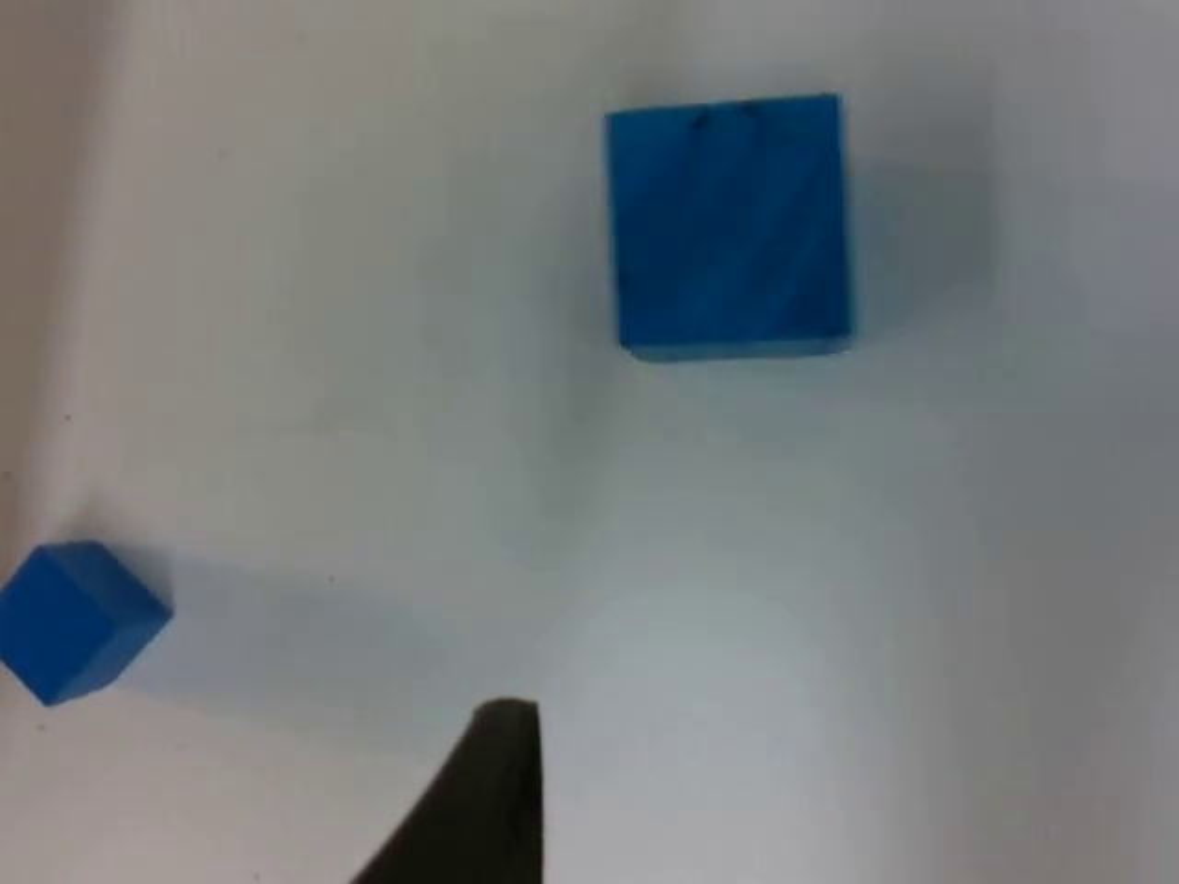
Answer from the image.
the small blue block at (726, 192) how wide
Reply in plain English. About 4.7 centimeters across.
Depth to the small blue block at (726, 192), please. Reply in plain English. 23.2 centimeters from the camera.
